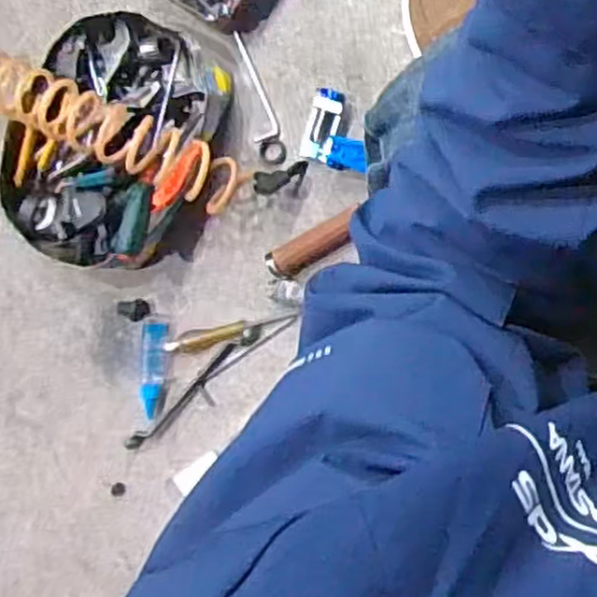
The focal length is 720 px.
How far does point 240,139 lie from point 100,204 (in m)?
0.192

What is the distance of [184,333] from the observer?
1010mm

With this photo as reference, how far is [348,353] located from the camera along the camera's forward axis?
30.6 centimetres

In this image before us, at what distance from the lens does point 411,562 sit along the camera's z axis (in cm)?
22.4

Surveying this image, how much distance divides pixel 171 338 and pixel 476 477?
0.794 metres

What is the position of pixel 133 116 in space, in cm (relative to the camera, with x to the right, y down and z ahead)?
(-19.7, -22.8, 90.5)

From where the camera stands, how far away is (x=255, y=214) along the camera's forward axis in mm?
947

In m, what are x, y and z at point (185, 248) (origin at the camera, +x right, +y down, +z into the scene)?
(-0.138, -0.071, 0.971)

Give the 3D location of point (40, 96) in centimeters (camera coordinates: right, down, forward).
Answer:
(-29.6, -24.3, 88.3)

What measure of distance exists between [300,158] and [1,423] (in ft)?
1.729

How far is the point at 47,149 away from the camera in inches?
36.94

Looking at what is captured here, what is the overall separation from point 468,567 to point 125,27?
841 mm

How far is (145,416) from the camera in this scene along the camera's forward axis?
3.306 feet

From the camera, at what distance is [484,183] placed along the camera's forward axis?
254mm

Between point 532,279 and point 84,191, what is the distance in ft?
2.466

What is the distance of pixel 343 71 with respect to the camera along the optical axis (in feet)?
2.959

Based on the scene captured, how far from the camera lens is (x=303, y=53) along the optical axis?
0.903 meters

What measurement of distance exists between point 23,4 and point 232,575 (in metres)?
0.909
